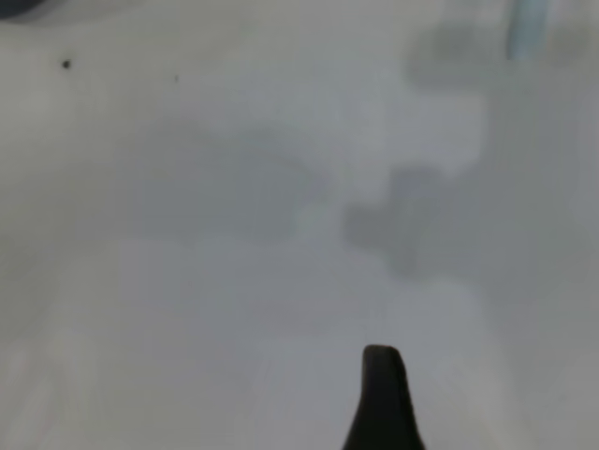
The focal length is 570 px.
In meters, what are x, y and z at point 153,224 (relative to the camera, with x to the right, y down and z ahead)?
(-0.077, -0.003, 0.313)

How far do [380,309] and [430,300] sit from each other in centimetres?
2.6

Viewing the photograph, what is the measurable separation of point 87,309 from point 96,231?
0.047 m

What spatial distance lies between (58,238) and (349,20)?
0.648 feet

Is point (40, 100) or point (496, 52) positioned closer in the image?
point (496, 52)

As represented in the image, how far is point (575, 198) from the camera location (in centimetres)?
27.9

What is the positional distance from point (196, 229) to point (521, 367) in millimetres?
187

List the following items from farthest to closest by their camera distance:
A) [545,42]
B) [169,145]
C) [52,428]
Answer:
[52,428], [169,145], [545,42]

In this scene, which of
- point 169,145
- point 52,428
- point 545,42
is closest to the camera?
point 545,42

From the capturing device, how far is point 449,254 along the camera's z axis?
0.293 metres

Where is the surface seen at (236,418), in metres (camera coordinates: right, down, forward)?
(-0.034, 0.108, 0.329)

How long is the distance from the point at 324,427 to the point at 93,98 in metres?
0.220

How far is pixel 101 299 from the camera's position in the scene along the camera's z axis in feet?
1.072

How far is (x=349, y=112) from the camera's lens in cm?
28.7

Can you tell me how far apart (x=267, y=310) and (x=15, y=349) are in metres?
0.156

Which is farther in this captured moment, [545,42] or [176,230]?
[176,230]

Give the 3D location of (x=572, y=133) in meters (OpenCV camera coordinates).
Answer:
(0.132, -0.046, 0.274)

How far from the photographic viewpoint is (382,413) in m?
0.095

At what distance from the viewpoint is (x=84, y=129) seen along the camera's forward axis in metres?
0.309

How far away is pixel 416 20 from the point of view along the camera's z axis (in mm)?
275

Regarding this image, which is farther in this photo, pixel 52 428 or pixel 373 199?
pixel 52 428

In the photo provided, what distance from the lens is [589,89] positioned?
0.885 feet

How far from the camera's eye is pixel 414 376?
0.309 metres
